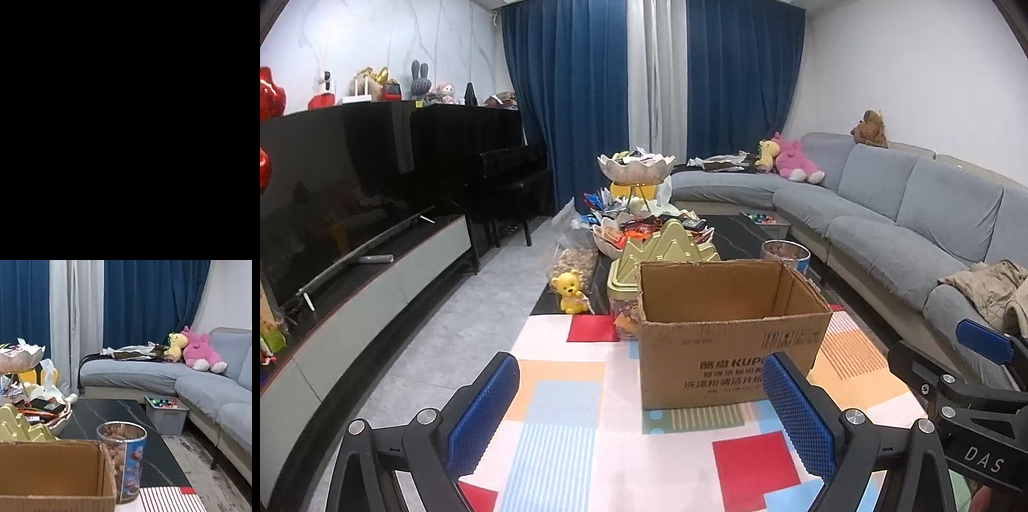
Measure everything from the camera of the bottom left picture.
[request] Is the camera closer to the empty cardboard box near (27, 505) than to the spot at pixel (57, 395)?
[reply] yes
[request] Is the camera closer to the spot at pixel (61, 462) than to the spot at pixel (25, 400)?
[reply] yes
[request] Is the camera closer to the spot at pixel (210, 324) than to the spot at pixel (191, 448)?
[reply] no
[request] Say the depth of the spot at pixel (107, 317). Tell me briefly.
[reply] Estimated at 2.76 m.
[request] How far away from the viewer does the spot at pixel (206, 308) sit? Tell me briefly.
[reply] Around 2.95 m.
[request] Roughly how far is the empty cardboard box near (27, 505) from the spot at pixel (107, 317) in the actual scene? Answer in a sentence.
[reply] That's roughly 2.65 m.
